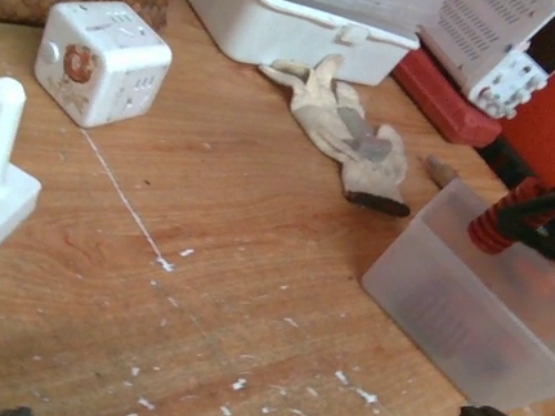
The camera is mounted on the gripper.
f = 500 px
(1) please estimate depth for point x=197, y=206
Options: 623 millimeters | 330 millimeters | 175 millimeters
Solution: 330 millimeters
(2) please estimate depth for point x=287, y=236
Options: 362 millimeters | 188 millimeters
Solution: 362 millimeters
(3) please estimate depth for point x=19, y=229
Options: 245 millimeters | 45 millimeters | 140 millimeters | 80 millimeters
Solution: 245 millimeters
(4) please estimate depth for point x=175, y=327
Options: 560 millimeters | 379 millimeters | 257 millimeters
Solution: 257 millimeters
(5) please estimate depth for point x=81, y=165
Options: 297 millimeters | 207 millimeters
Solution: 297 millimeters
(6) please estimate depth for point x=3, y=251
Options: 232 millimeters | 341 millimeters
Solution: 232 millimeters
